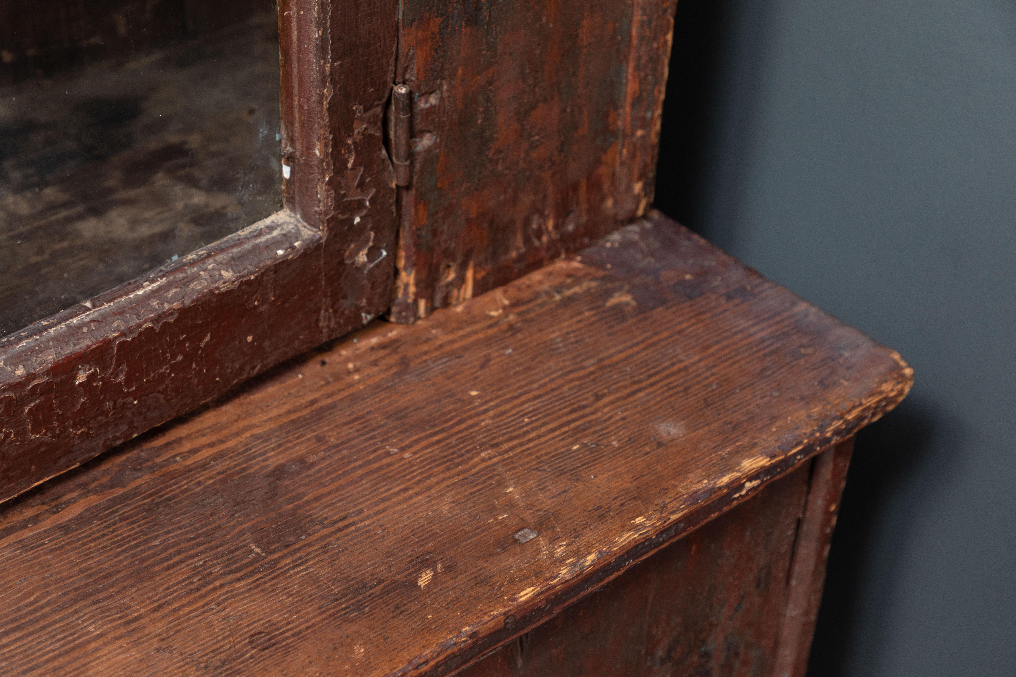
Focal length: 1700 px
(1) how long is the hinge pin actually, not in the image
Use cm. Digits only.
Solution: 4.8
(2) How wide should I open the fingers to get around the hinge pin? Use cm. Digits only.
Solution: 0.8
